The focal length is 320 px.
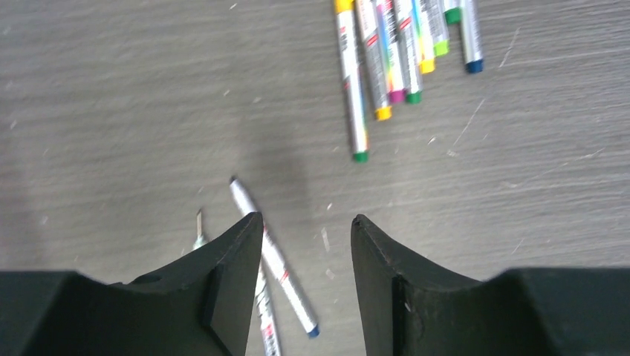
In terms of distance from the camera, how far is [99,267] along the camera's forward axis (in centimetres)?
23.6

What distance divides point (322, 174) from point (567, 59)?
188 millimetres

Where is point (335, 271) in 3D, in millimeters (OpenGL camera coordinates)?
(18, -67, -238)

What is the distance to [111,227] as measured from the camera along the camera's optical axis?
23.2cm

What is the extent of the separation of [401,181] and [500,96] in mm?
91

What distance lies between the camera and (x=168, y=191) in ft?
0.753

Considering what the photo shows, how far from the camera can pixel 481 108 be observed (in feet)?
0.736

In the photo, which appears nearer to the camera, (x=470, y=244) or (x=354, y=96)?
(x=354, y=96)

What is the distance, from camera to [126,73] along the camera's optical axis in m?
0.219

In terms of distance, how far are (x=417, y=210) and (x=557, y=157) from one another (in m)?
0.108

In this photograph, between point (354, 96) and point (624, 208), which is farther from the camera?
point (624, 208)

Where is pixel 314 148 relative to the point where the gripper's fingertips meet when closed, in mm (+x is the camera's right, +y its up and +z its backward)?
(5, 42, -77)

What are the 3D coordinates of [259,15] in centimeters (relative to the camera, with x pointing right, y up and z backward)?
(-3.5, 11.2, -21.5)

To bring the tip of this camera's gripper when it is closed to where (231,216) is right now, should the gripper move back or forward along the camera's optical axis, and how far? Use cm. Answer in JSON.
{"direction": "forward", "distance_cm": 8.3}

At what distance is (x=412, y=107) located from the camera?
22.4cm

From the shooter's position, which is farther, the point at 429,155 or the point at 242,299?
the point at 429,155

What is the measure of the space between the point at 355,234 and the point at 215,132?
0.138 metres

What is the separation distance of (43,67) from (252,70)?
144 millimetres

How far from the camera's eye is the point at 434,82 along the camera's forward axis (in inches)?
8.73

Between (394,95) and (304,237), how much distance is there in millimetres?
117

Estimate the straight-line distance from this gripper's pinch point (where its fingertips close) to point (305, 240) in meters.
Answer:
0.089

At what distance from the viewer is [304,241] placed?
0.235 meters

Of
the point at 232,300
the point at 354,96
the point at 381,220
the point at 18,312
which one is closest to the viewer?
the point at 18,312

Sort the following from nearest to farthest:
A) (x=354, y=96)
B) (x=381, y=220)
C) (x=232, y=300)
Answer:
(x=232, y=300)
(x=354, y=96)
(x=381, y=220)

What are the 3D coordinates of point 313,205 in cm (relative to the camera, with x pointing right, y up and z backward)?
(0.2, -1.7, -23.2)

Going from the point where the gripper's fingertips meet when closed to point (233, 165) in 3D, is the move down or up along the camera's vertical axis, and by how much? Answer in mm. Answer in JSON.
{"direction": "up", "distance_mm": 30}

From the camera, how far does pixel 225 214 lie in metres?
0.232
